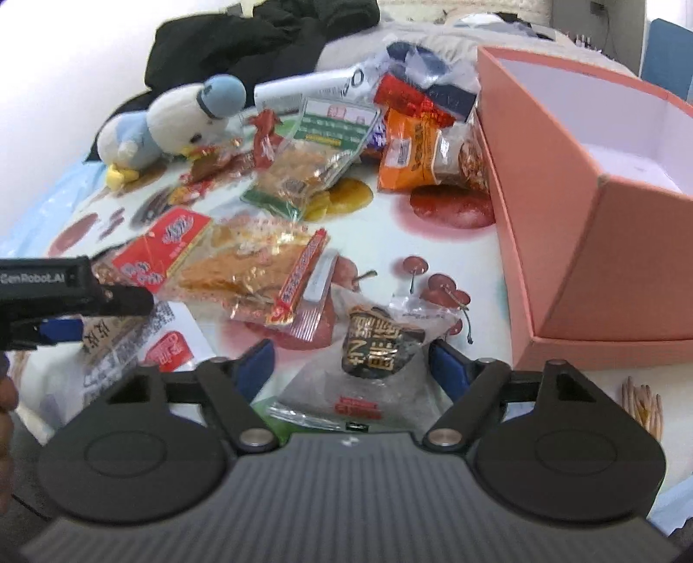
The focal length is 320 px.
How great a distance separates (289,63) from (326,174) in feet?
1.385

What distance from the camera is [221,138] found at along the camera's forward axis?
449mm

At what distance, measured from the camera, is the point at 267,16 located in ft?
1.919

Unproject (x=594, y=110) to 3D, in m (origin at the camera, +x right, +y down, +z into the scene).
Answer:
(0.317, -0.205, 0.289)

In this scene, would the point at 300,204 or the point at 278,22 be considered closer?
the point at 300,204

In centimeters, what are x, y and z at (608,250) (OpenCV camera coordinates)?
(9.1, -0.6, 8.7)

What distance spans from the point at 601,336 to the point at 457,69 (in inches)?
12.71

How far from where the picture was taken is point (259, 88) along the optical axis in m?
0.449

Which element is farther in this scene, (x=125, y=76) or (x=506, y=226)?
(x=125, y=76)

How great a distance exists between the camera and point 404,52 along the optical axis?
323mm

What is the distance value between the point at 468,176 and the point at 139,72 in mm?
1854

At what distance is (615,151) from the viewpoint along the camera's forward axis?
308 mm

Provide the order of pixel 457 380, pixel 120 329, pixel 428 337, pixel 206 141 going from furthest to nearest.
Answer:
pixel 206 141 → pixel 120 329 → pixel 428 337 → pixel 457 380

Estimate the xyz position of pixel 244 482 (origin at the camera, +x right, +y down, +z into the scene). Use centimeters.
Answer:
(-1.8, 3.6, 4.2)

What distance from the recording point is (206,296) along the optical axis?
0.696 ft

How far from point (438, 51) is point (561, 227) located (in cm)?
59.8

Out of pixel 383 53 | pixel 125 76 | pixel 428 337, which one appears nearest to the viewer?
pixel 428 337

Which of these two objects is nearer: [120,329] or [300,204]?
[120,329]

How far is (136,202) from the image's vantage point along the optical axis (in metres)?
0.358

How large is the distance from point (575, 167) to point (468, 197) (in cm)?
18.5

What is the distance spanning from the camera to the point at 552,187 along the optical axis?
116 mm

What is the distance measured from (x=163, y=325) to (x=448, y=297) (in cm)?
19.3

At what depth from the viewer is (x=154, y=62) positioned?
0.522 m
